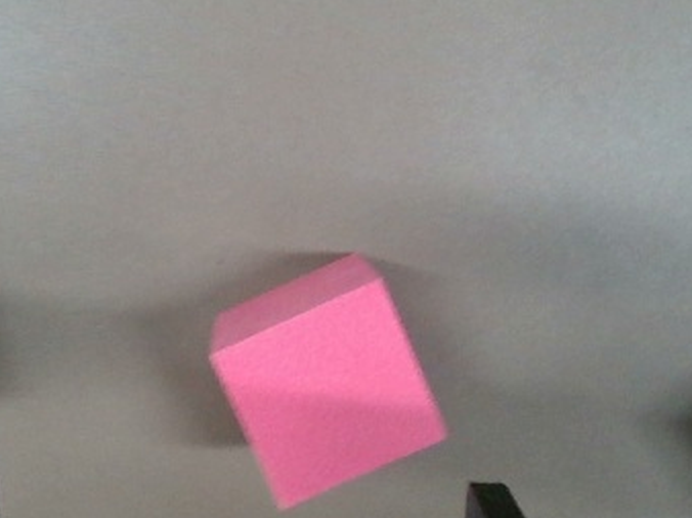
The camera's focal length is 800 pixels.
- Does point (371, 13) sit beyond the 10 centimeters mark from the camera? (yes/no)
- yes
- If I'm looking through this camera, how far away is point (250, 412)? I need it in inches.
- I'd say 10.3 inches.
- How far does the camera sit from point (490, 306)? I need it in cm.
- Point (490, 306) sits about 32.9 centimeters away.
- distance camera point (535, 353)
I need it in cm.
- I'd estimate 33.4 centimeters.
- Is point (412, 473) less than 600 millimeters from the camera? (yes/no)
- yes
